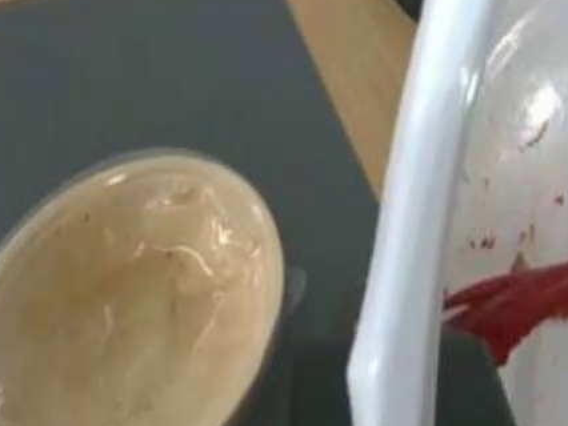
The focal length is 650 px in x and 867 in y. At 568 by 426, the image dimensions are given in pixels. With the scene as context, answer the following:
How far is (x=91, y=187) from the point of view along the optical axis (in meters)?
0.424

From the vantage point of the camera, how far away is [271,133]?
56.5 centimetres

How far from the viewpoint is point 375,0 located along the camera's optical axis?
0.670 meters

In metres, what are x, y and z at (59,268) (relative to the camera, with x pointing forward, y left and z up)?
(0.421, 0.141, -0.027)

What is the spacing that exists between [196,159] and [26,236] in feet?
0.378

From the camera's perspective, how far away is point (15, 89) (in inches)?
20.64

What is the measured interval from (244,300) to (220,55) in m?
0.218

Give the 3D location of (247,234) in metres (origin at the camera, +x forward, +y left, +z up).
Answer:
(0.443, 0.024, -0.012)

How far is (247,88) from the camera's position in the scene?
1.901ft

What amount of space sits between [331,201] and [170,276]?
0.155 metres

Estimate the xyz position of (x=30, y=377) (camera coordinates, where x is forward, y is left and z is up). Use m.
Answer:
(0.400, 0.153, -0.076)

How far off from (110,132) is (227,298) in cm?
15.8

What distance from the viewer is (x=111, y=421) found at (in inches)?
16.40

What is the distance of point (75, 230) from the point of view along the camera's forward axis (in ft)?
1.388

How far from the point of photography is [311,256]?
521 millimetres

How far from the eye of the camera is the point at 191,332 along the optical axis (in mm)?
449

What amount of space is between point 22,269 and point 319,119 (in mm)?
277

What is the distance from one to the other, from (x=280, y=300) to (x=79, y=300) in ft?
0.435
